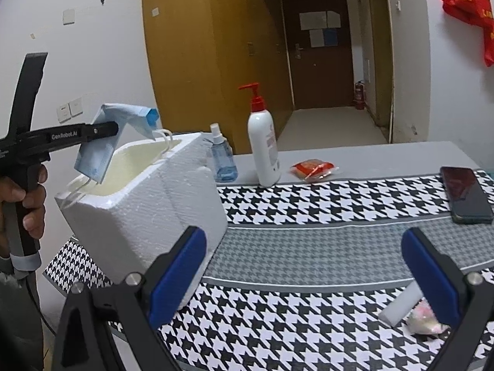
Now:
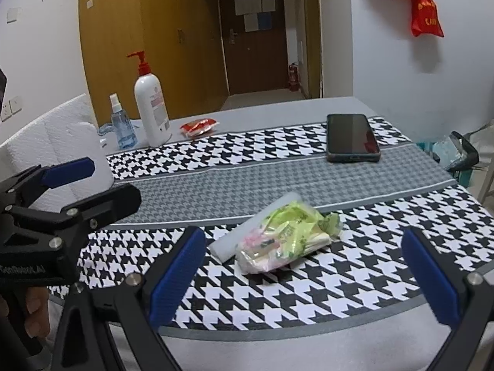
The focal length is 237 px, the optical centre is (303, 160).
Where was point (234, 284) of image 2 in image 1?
[405, 343]
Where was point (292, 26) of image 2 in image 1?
[358, 43]
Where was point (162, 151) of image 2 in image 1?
[279, 194]
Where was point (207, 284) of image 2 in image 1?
[382, 347]
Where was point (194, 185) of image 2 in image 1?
[336, 244]
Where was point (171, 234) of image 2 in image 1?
[329, 299]
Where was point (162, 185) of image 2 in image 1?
[297, 240]
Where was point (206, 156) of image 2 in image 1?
[336, 208]
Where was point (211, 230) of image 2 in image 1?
[372, 295]
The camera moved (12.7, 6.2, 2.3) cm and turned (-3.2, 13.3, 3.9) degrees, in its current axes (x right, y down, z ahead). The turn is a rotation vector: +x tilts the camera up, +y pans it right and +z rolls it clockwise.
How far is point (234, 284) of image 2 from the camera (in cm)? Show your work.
Same point in image 1: (405, 343)
Lens distortion: too large to triangulate
Depth: about 17.0 cm
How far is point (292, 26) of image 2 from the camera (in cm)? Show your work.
Same point in image 1: (358, 43)
Lens distortion: too large to triangulate
Depth: about 336.7 cm
